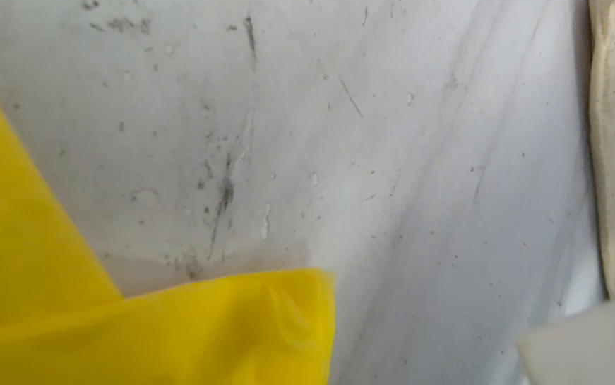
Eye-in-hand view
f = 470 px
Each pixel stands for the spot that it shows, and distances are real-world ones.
spatial distance the spot at (589, 284) to the spot at (493, 87) - 0.159 m
depth at the spot at (445, 309) - 0.188 m
the spot at (111, 75)-to-spot at (392, 105) depth gap - 0.061 m
the spot at (336, 380) → the spot at (445, 309) length - 0.061 m
